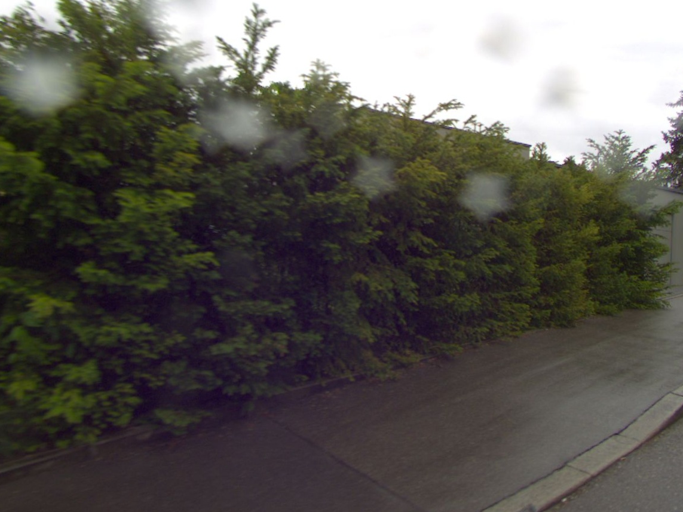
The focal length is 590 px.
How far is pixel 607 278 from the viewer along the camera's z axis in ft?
30.0

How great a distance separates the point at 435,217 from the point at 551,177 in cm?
261

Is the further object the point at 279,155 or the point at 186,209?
the point at 279,155

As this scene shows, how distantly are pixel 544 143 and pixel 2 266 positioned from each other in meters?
7.45

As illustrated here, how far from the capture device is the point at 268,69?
4.58 metres

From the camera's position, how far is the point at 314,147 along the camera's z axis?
4324 mm

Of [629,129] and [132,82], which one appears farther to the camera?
[629,129]

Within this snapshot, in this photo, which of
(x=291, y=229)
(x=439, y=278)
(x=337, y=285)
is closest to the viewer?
(x=291, y=229)

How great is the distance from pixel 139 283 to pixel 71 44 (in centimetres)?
163

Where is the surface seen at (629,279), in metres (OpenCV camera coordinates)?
(4.77, 0.35, 10.13)

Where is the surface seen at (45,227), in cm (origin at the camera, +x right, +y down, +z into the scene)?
(-168, -15, 329)

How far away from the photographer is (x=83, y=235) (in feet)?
10.9

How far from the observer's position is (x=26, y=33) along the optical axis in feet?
11.7

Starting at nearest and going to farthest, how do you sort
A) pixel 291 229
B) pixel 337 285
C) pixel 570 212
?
1. pixel 291 229
2. pixel 337 285
3. pixel 570 212

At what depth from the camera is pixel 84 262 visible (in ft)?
10.6

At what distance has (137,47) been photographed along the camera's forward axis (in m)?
3.56

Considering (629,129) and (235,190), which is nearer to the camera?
(235,190)

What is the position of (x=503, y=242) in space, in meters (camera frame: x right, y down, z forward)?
(1.71, -0.14, 6.38)

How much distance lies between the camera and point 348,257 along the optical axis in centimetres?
503

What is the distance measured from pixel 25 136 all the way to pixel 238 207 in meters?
1.32

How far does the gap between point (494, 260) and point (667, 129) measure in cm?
2246

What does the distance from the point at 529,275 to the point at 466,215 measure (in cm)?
165

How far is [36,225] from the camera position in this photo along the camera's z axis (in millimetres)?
3267
